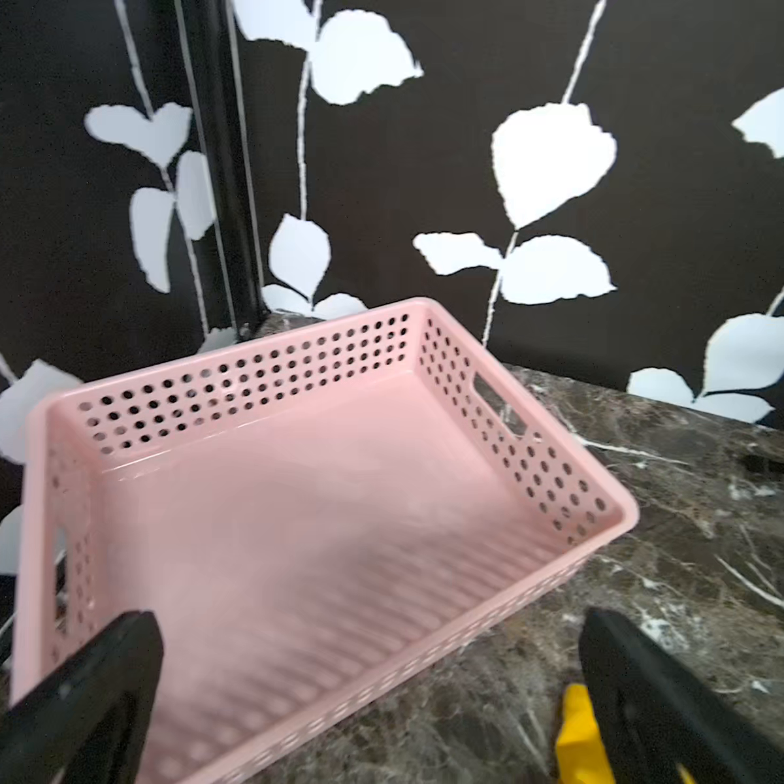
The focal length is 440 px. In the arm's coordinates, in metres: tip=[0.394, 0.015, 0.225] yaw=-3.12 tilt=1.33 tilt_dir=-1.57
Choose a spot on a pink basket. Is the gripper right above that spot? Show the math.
Pink basket: pixel (294, 491)
Spot straight below the gripper: below the image
Error right in the image ≈ -0.048 m
Error up in the image ≈ 0.180 m
Image right, in the arm's axes = (cos(yaw), sin(yaw)) = (cos(-3.12), sin(-3.12)) = (-1.000, -0.022)
Image up, in the arm's axes = (-sin(yaw), cos(yaw)) = (0.022, -1.000)
Move = error right × image right + error up × image up = -0.048 × (-1.000, -0.022) + 0.180 × (0.022, -1.000) = (0.052, -0.179) m
New position = tip + move = (0.394, 0.015) + (0.052, -0.179) = (0.446, -0.164) m
Distance to move = √(0.052² + (-0.179)²) = 0.186 m
Lined up (within 0.02 m)? 0.186 ≥ 0.02, so no
